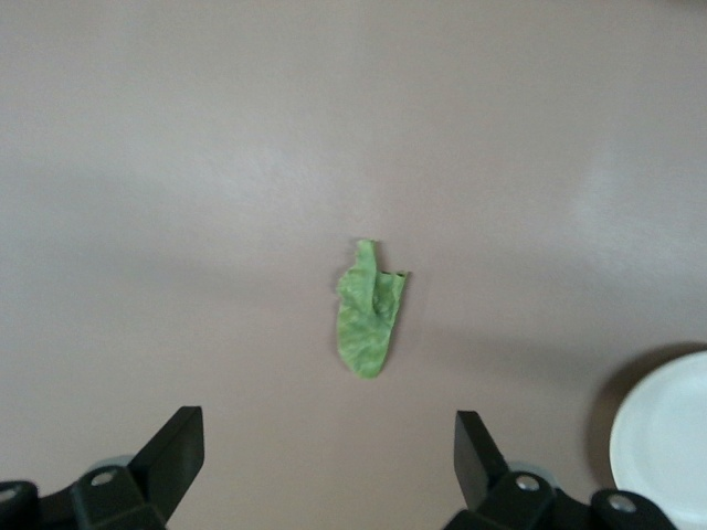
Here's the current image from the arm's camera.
Question: the pale plate near column 658, row 433 relative to the jaws, all three axes please
[1] 30.1 cm right, then 11.7 cm up, then 23.6 cm forward
[2] 30.1 cm left, then 11.7 cm down, then 23.6 cm forward
[3] 30.1 cm right, then 11.7 cm down, then 23.6 cm forward
[4] 30.1 cm left, then 11.7 cm up, then 23.6 cm forward
Answer: [3] 30.1 cm right, then 11.7 cm down, then 23.6 cm forward

